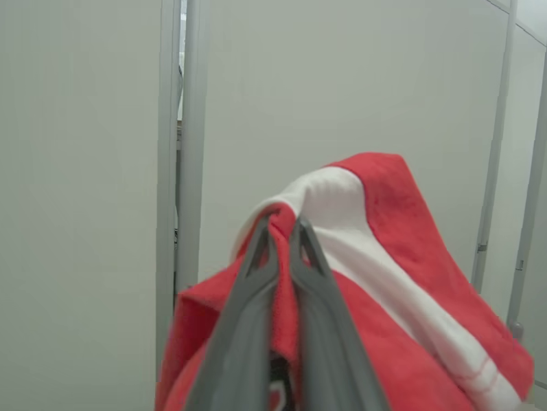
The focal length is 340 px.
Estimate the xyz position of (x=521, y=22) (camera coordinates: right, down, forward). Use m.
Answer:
(0.679, -0.502, 0.859)

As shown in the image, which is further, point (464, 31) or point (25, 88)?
point (464, 31)

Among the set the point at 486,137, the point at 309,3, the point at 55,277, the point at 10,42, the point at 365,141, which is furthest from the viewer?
the point at 486,137

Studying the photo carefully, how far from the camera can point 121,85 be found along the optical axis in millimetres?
507

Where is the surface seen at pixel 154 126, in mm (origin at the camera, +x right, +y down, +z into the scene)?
(-188, -125, 540)

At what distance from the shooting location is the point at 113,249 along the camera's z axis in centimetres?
54.3

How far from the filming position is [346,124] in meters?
0.711

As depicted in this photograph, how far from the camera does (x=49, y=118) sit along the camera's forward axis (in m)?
0.470

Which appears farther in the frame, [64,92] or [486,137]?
[486,137]

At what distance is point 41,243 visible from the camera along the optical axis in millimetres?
491

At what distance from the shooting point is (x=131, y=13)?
0.492m

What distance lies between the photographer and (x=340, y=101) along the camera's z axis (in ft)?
2.272

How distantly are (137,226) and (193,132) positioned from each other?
0.178 metres

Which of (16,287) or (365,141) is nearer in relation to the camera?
(16,287)

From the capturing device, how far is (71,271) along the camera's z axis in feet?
1.697

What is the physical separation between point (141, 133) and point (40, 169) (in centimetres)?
14.3

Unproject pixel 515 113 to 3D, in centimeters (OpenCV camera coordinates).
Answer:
(69.3, -26.5, 91.6)

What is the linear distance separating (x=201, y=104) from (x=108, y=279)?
31.8 cm

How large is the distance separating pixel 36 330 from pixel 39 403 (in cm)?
12.0

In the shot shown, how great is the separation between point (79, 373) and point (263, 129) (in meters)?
0.507

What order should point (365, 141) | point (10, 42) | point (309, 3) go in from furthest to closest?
point (365, 141) > point (309, 3) > point (10, 42)

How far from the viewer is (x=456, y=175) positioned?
92.6 centimetres

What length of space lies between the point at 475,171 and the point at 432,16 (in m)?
0.464
